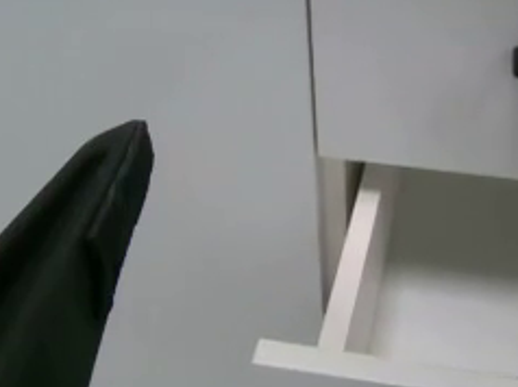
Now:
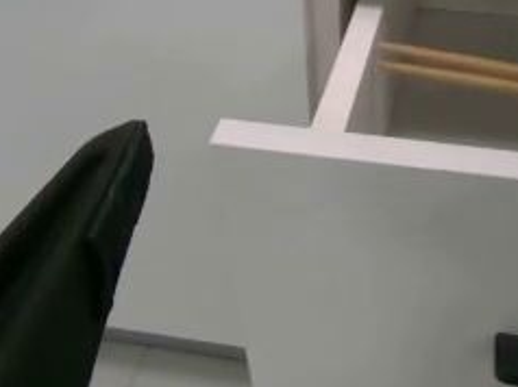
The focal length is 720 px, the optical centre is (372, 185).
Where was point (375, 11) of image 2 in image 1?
[374, 196]
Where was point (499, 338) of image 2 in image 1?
out of view
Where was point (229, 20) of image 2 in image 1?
[255, 202]
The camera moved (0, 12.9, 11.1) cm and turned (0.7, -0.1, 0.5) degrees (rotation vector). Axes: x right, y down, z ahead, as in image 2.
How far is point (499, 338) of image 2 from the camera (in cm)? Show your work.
In image 1: out of view, so can't triangulate
Depth by eye ~ 34.6 cm
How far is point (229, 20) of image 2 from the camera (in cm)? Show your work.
In image 1: (255, 202)
Lens distortion: small
With the camera's turn undone = (255, 202) rotated by (-0.7, 0.1, -0.5) degrees = (256, 212)
Parallax in y = 212 - 20 = 192 px
Pixels from centre = 212 - 185 = 27 px
Depth = (focal length * move down - pixels from centre * move ahead) / parallax = (720 * 12.9 - 27 * 11.1) / 192 = (9288 - 299.7) / 192 = 8988.3 / 192 = 46.8 cm
